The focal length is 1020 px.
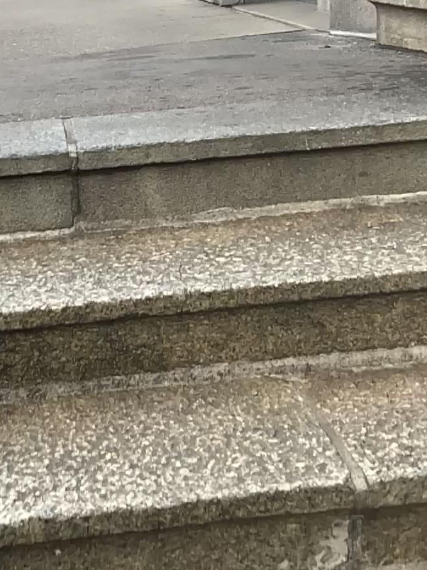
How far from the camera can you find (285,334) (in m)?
1.71

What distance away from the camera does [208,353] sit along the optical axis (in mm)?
1698

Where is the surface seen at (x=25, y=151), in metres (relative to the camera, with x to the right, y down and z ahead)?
(-0.35, -0.25, 1.87)

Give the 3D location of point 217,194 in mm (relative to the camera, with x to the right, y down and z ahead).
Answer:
(9, -174, 1978)

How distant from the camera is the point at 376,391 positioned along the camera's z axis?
1.65m

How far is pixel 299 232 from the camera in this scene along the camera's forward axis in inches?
74.2

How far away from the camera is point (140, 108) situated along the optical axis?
2.18 meters

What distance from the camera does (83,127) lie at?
200 centimetres

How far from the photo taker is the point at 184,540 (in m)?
1.44

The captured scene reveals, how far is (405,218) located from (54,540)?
913 millimetres

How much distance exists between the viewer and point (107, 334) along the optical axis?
168 centimetres

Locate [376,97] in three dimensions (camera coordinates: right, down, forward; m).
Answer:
(0.34, -0.39, 2.12)

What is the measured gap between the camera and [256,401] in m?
1.63
